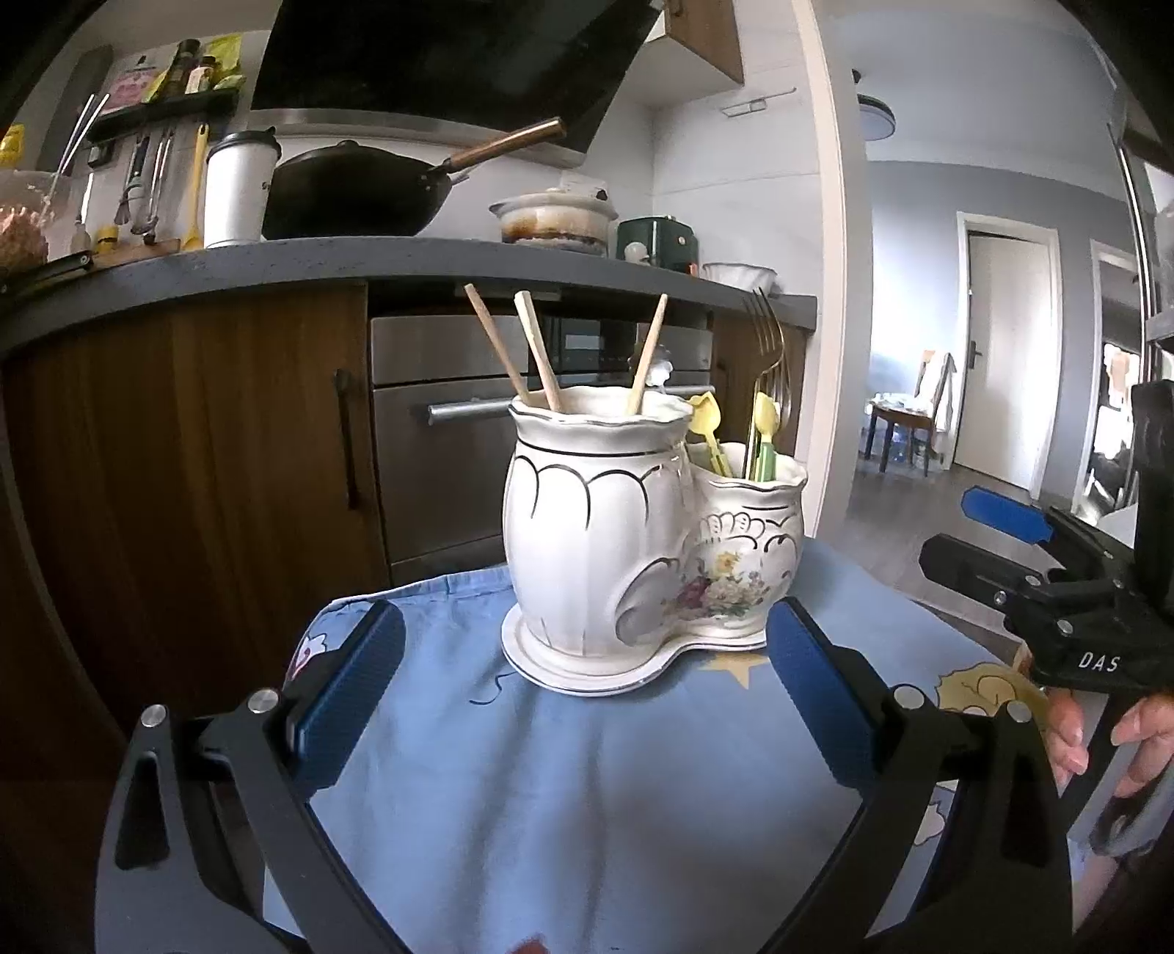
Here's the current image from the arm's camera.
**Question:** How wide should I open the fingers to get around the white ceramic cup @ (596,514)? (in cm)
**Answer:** Probably around 8 centimetres.

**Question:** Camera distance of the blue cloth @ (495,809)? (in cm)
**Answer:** Roughly 15 centimetres.

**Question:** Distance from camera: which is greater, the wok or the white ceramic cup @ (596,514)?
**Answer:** The wok.

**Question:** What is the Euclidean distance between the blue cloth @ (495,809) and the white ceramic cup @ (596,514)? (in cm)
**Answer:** The distance is about 13 centimetres.

